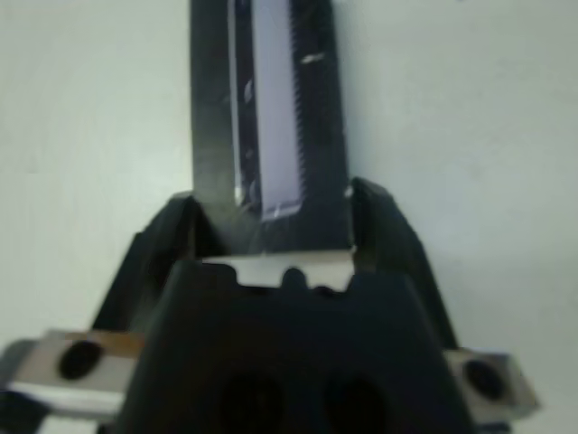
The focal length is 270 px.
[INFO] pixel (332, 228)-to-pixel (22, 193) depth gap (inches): 1.9
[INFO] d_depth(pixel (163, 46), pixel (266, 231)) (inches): 1.4
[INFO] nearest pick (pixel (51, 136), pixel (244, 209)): pixel (244, 209)
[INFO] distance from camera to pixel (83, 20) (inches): 5.4
